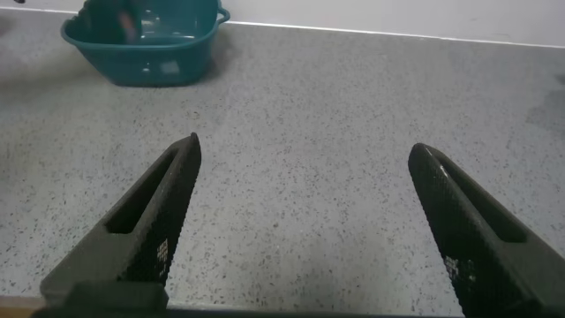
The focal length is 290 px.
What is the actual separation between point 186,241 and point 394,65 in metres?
0.444

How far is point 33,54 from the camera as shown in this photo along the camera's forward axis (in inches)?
19.44

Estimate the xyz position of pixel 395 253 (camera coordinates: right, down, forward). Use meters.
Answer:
(0.108, 0.086, 0.267)

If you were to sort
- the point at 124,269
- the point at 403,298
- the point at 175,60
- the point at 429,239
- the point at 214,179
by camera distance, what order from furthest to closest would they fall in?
1. the point at 175,60
2. the point at 214,179
3. the point at 429,239
4. the point at 403,298
5. the point at 124,269

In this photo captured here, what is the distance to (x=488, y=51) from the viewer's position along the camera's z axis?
1.829 feet

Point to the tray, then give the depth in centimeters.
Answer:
(145,53), 36.7 centimeters

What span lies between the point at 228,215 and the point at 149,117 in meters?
0.195

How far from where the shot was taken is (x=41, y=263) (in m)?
0.246

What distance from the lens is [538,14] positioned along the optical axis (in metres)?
0.531

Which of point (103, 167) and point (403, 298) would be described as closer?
point (403, 298)

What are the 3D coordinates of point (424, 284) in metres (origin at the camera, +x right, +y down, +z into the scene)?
(0.125, 0.107, 0.247)

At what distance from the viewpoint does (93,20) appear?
1.423 ft

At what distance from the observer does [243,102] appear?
0.414 meters

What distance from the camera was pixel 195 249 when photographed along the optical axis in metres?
0.262

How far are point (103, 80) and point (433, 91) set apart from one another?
20.46 inches

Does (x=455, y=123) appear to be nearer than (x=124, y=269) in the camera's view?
No

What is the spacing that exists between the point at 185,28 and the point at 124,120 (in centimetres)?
23.4

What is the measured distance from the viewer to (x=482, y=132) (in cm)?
39.2
